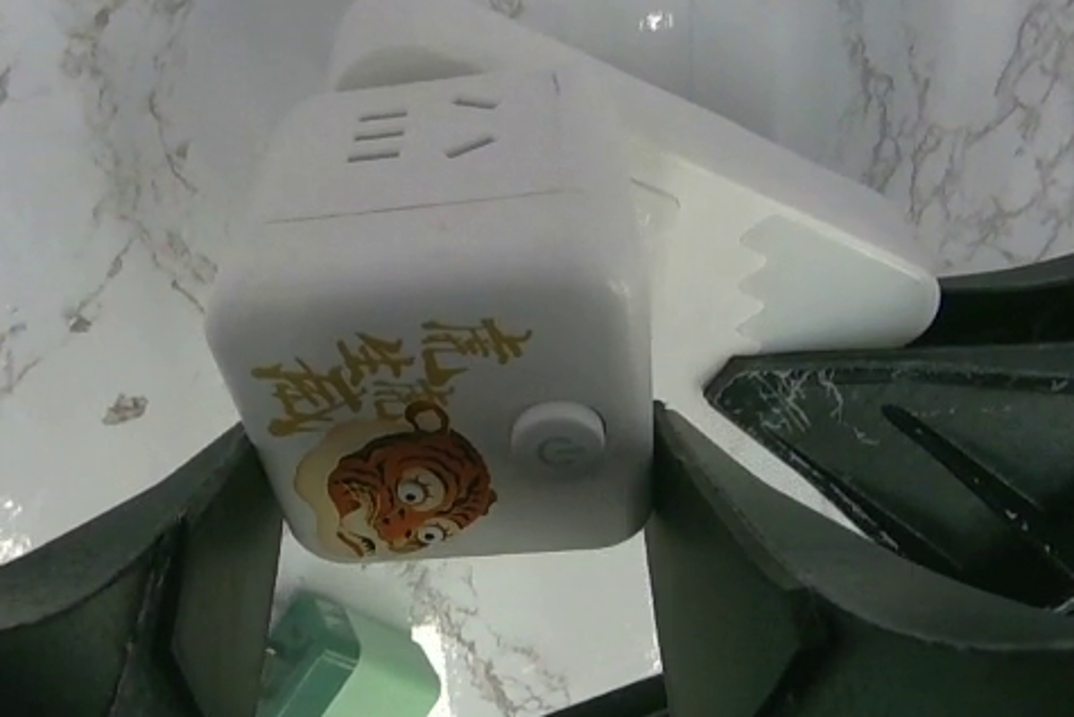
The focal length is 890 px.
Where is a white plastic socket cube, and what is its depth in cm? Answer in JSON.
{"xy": [432, 344], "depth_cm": 10.7}
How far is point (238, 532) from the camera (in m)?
0.117
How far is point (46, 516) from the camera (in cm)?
22.0
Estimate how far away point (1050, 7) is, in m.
0.301
